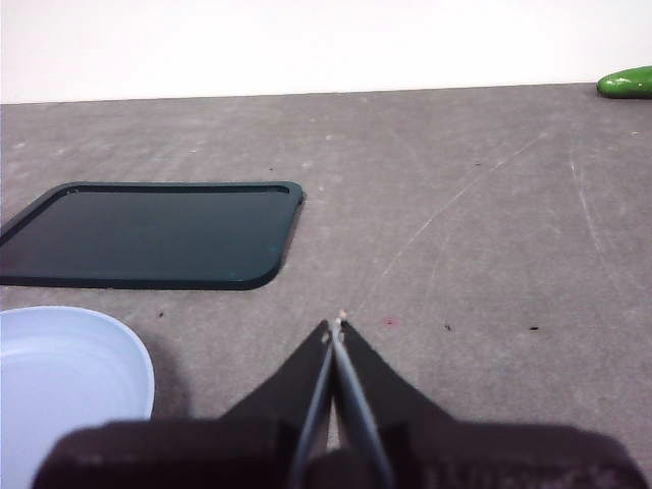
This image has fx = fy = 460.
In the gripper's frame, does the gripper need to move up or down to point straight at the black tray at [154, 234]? Down.
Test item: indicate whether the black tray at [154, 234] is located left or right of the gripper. Left.
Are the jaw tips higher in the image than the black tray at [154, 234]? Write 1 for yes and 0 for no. 0.
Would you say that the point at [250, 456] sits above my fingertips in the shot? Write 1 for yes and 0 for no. 0.
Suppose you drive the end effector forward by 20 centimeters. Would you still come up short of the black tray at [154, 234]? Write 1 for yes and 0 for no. 1
